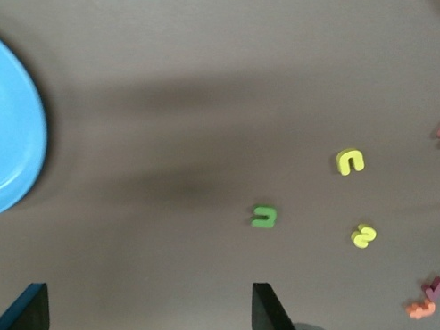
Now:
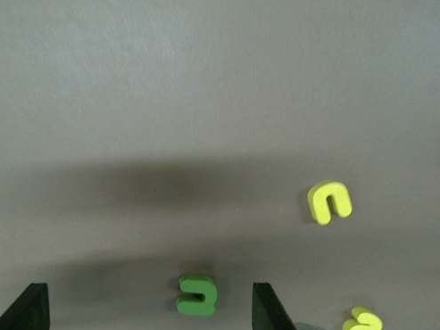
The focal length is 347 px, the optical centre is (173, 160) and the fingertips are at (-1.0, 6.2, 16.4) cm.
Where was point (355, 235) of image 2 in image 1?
[364, 182]
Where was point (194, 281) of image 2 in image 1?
[263, 208]
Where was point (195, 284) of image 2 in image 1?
[263, 209]
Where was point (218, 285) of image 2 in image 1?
[277, 210]
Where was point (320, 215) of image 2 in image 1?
[343, 169]
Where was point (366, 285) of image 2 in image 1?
[369, 212]
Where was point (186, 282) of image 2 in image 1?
[258, 208]
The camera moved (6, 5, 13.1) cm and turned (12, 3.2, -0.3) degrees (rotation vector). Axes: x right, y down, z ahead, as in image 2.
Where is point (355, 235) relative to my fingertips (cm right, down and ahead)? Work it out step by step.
Same point in image 1: (364, 182)
Lens distortion: small, but the point shifts too little to triangulate reliably
Depth ≈ 22.6 cm
Right of the camera ≈ 12.0 cm
Down from the camera ≈ 5.0 cm
Offset = (right, down, depth) − fingertips = (12.0, 5.0, 22.6) − (-1.0, 6.2, 16.4) = (13.0, -1.2, 6.2) cm
Would the fingertips close on that exact spot? no
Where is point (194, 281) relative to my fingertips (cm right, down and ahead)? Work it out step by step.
Same point in image 1: (263, 208)
Lens distortion: small
With the camera's turn undone = (263, 208) rotated by (-12, -3.2, 0.3) degrees = (246, 285)
Disparity in x = 246 − 194 = 52 px
Pixels from centre = 246 − 173 = 73 px
Depth = (focal length × move right − pixels from centre × move ahead) / disparity = (347 × 6 − 73 × 13.1) / 52 = (2082 − 956.3) / 52 = 1125.7 / 52 = 21.6 cm
Right of the camera = (x − centre x) × depth / focal length = (194 − 173) × 21.6 / 347 = 1.3 cm
Down from the camera = (y − centre y) × depth / focal length = (281 − 160) × 21.6 / 347 = 7.5 cm
Offset = (right, down, depth) − fingertips = (1.3, 7.5, 21.6) − (-1.0, 6.2, 16.4) = (2.3, 1.3, 5.2) cm
Would the fingertips close on that exact spot? no
